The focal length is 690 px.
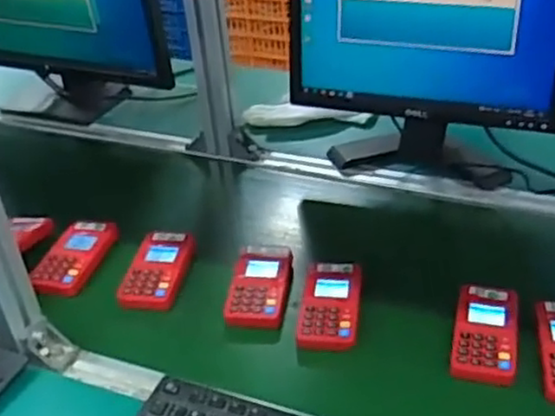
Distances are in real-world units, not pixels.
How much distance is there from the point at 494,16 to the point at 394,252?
34.0 centimetres

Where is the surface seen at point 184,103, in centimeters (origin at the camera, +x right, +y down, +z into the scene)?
(-16.4, -18.7, 124.9)

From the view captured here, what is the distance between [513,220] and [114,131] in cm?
66.1

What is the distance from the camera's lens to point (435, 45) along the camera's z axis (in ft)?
2.944

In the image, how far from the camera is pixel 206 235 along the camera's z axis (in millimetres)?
1098

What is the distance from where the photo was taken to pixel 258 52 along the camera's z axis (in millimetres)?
1946

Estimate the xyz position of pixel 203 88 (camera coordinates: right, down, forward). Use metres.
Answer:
(-0.105, -0.171, 1.002)

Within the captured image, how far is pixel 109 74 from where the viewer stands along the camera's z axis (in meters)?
1.168

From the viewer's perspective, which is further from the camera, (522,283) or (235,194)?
(235,194)

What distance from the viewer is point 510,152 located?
0.933 m

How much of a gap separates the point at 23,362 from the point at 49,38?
610 millimetres

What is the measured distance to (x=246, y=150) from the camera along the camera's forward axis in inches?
41.10

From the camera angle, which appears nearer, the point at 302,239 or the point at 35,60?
the point at 302,239

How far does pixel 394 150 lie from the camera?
0.999 meters

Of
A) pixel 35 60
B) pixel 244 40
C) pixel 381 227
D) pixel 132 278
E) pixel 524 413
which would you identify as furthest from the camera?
pixel 244 40

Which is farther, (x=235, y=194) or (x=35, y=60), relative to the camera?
(x=35, y=60)

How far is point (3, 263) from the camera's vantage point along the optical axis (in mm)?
672

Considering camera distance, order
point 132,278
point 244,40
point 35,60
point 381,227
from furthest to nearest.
point 244,40, point 35,60, point 381,227, point 132,278

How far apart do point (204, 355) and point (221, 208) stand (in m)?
0.302

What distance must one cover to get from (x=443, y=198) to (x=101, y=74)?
0.625 metres

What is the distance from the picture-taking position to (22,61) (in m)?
1.193

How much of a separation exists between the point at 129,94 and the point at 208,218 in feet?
1.055

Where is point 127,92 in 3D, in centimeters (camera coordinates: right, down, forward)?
(-26.9, -20.9, 126.5)
